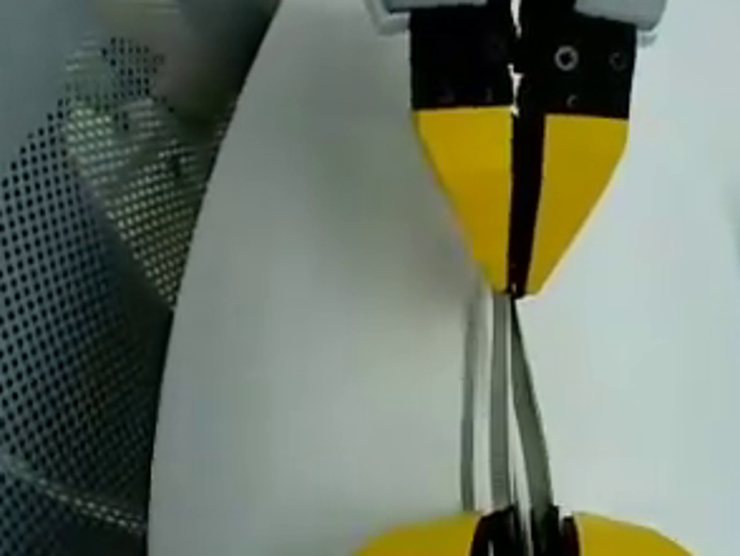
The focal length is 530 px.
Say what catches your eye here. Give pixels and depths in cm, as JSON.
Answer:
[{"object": "tweezers", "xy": [502, 398], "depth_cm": 14.0}]

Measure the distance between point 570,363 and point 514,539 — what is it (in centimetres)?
5.4

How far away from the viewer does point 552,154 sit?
11.3 centimetres

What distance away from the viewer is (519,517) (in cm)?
12.2

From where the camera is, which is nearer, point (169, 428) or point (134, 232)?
point (169, 428)

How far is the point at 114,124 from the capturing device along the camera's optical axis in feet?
0.593

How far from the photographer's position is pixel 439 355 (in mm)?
147

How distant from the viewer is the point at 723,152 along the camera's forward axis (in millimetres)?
183

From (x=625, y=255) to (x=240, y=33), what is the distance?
19.3cm

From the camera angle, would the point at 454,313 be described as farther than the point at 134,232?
No

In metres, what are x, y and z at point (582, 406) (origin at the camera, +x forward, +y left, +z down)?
(0.137, -0.058, 0.037)

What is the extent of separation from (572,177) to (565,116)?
1.5 centimetres

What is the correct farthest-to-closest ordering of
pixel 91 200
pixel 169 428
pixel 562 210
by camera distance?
1. pixel 91 200
2. pixel 169 428
3. pixel 562 210

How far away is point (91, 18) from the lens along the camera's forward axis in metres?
0.168

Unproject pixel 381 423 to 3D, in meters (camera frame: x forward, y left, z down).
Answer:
(0.139, -0.002, 0.039)

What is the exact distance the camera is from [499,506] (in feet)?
0.414

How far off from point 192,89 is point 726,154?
23.2 cm

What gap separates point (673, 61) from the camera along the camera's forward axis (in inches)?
8.32
